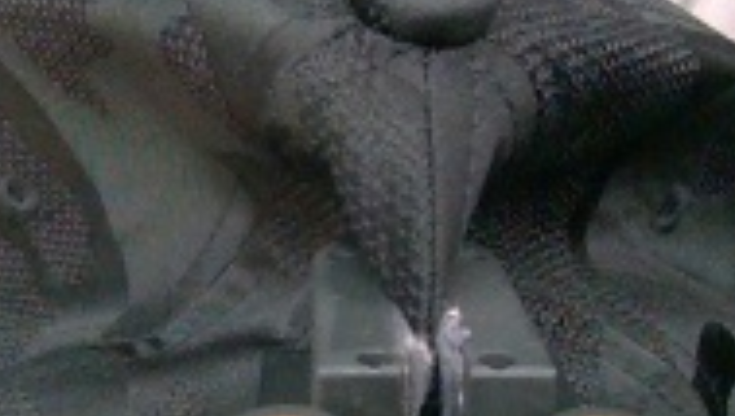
### How far from point <48, 200> is point <243, 184>?
[1] 3 cm [2] 7 cm
[1]

### what is distance of point <243, 184> to the camera
[1] 12 cm [2] 26 cm [3] 6 cm
[1]

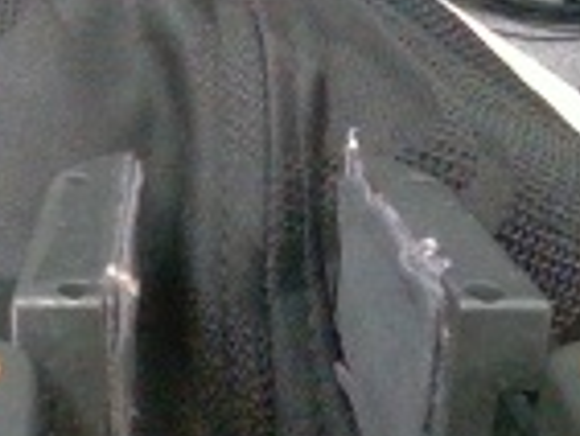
### How far from point <269, 372> is point <261, 199>?
[1] 2 cm [2] 1 cm
[1]

### what is distance of point <240, 405> to the camera
[1] 11 cm [2] 3 cm [3] 5 cm [4] 1 cm
[1]

